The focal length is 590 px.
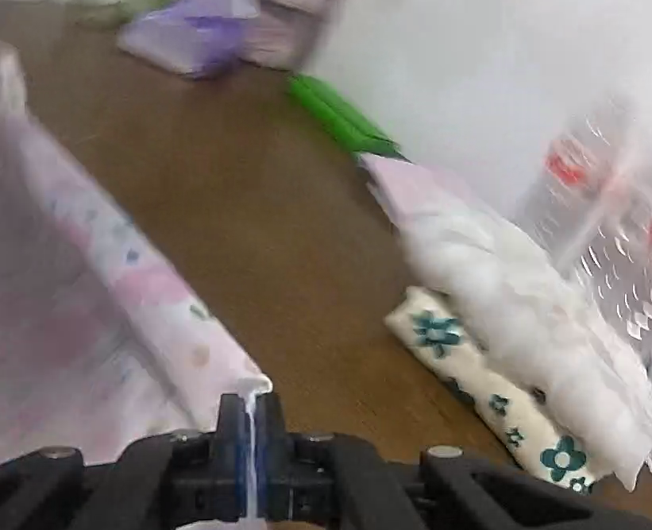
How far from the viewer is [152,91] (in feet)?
1.810

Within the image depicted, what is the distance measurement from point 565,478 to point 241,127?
429mm

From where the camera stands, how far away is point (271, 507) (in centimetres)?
8.9

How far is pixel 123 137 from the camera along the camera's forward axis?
0.452 m

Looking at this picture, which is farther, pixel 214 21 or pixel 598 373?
pixel 214 21

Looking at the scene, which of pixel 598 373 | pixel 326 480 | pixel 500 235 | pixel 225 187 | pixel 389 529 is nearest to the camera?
pixel 389 529

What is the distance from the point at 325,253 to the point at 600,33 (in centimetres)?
40.4

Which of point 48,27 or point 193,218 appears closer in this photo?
point 193,218

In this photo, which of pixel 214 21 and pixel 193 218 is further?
pixel 214 21

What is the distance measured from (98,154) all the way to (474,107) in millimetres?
448

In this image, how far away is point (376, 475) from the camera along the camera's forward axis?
8.2 centimetres

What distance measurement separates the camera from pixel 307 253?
433 millimetres

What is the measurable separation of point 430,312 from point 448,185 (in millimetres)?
271

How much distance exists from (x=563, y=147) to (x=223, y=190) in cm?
35.8

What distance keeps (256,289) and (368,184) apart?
24.8 centimetres

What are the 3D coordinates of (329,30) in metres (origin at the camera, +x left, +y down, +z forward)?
(-0.012, -0.331, 0.792)

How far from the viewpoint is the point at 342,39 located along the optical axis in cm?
78.2

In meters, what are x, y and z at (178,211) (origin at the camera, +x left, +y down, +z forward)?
(0.103, -0.037, 0.402)

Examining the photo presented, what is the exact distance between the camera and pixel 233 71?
27.45 inches

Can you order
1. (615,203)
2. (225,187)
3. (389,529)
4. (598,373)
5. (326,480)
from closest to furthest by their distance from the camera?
(389,529) < (326,480) < (598,373) < (225,187) < (615,203)

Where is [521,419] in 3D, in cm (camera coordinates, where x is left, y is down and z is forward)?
(-12.2, 9.4, 34.3)

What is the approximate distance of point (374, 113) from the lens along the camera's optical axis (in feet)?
2.523

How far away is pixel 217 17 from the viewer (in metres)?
0.616
